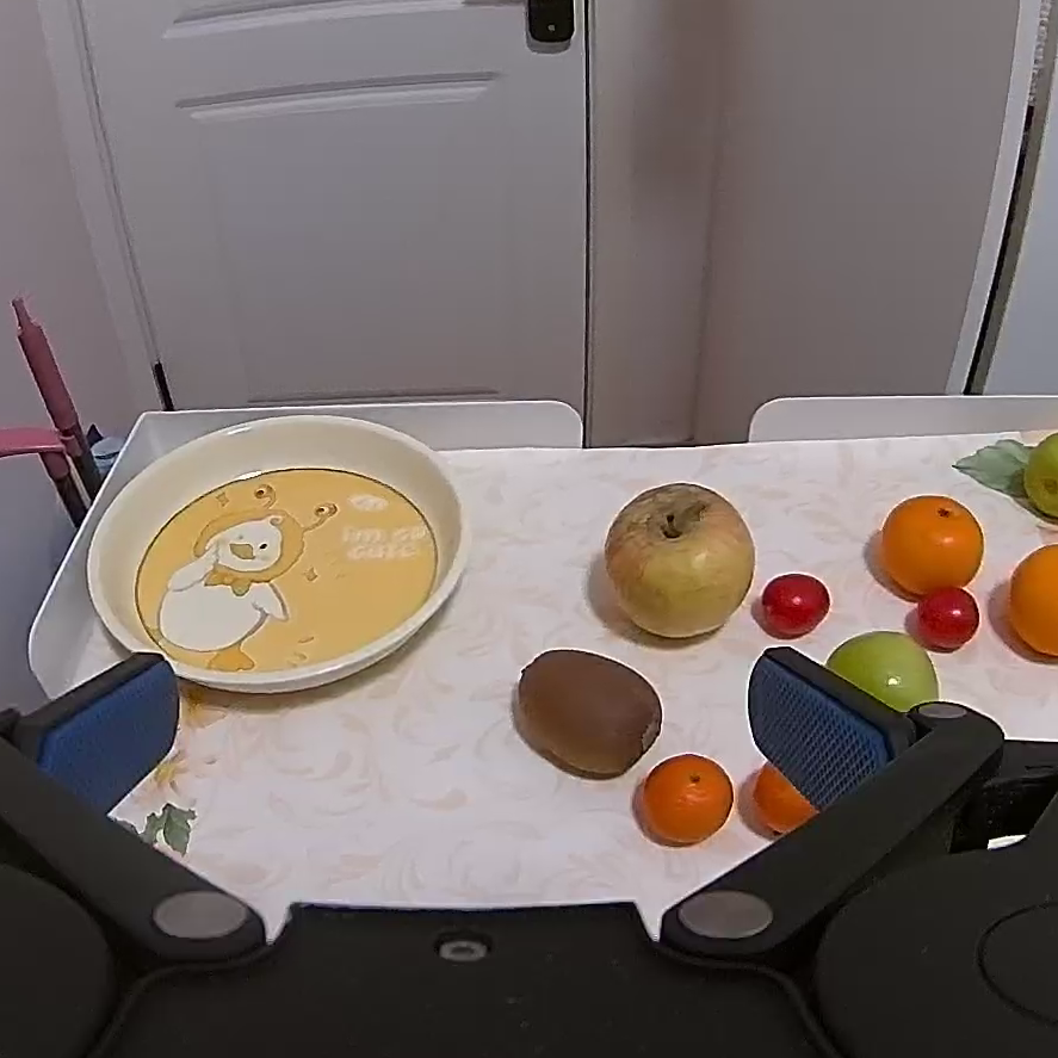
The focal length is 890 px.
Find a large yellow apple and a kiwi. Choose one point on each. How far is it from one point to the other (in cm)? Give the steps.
Large yellow apple: pixel (678, 554), depth ≈ 39.3 cm
Kiwi: pixel (585, 710), depth ≈ 35.8 cm
Offset across the image ≈ 7.7 cm
Depth offset = 39.3 − 35.8 = 3.5 cm
Straight-line distance = √(offset across the image² + depth offset²) = √(7.7² + 3.5²) = 8.5 cm
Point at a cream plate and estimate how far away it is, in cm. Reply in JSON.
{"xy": [280, 554], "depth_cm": 47.8}
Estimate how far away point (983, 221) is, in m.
0.515
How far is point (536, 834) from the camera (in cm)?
34.4
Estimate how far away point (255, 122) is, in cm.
128.0
